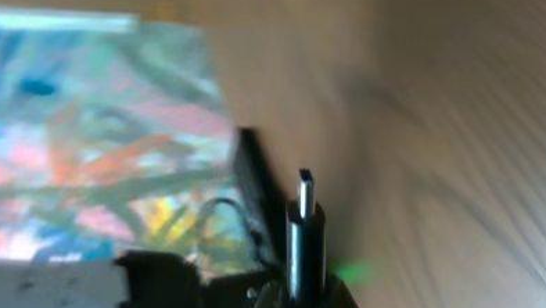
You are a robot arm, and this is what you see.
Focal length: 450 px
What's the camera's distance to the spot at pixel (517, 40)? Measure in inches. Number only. 7.6
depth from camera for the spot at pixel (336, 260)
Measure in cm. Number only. 36.4
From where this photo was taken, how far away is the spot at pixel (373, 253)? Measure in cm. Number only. 31.2
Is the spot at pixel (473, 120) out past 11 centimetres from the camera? yes
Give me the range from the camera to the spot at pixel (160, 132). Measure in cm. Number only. 100.1
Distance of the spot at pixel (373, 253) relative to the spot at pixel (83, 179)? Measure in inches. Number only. 34.8
